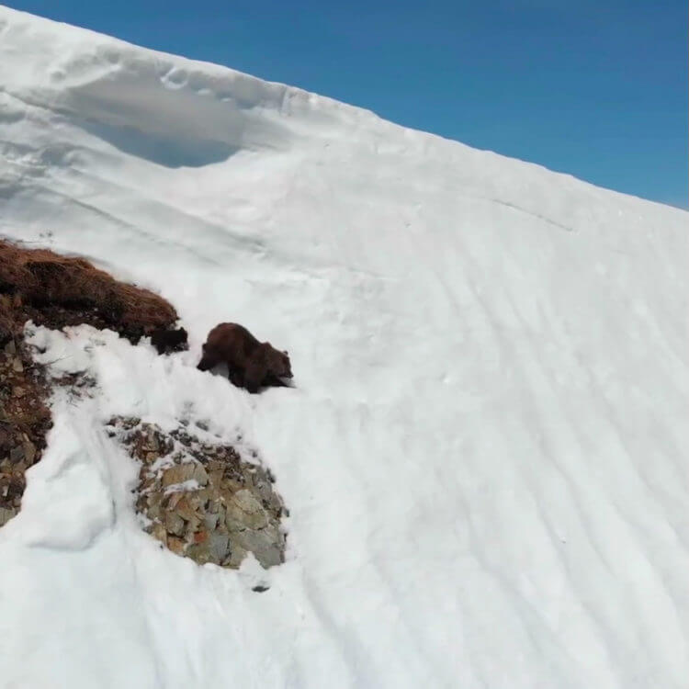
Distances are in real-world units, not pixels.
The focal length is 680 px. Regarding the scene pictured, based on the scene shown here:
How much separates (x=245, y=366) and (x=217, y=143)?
3.89 meters

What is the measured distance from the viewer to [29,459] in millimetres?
4297

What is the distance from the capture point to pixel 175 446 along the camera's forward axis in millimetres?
5027

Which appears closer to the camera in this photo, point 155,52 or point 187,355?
point 187,355

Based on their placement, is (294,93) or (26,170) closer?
(26,170)

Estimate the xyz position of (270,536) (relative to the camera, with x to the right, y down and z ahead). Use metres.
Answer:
(-0.53, 1.38, 4.91)

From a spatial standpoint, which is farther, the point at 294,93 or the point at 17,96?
the point at 294,93

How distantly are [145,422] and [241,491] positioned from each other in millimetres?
873

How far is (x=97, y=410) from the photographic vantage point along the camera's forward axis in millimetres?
4910

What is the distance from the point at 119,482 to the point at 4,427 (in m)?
0.80

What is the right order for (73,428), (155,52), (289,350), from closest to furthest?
(73,428), (289,350), (155,52)

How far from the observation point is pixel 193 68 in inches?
332

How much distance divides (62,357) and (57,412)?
0.57m

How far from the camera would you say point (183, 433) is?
5180mm

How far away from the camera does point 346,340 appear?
724 centimetres

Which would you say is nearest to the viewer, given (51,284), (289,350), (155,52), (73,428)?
(73,428)

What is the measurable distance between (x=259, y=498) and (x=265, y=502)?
5 cm

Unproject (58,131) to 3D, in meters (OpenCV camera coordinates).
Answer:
(-3.00, -2.23, 7.18)

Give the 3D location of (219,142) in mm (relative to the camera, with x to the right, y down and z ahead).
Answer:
(-1591, -2558, 8688)

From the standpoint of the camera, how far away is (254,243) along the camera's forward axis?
25.6ft

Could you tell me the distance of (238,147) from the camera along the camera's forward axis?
8.85 metres

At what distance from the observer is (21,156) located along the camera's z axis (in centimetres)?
686

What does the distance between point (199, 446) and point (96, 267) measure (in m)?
2.33
